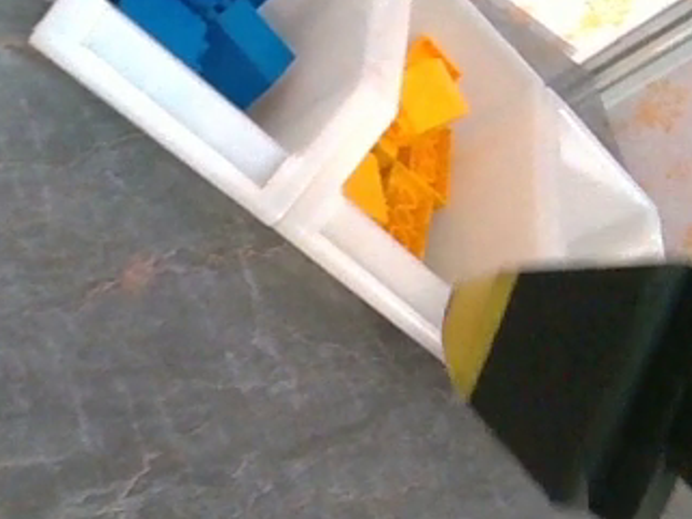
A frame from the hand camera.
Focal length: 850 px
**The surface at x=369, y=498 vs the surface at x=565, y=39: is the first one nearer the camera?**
Yes.

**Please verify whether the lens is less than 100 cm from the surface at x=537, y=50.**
Yes.

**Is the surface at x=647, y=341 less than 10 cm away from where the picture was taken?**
No.

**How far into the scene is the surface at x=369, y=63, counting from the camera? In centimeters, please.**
36.0 cm.

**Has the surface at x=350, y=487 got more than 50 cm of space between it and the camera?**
No.

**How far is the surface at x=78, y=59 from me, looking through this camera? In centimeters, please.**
30.4 cm.

